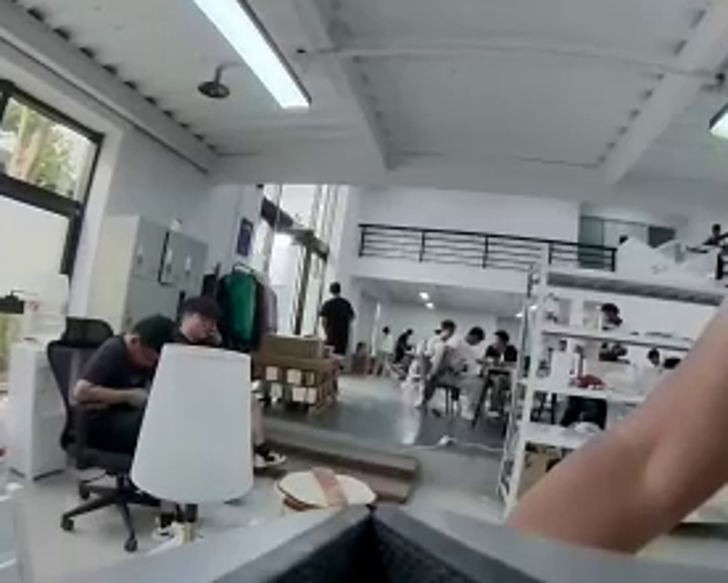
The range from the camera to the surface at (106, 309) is 263cm.
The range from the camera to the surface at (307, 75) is 256cm.
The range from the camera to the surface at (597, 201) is 311cm.
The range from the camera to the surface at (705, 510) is 226cm.
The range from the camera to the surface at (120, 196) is 300cm.
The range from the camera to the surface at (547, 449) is 266cm.
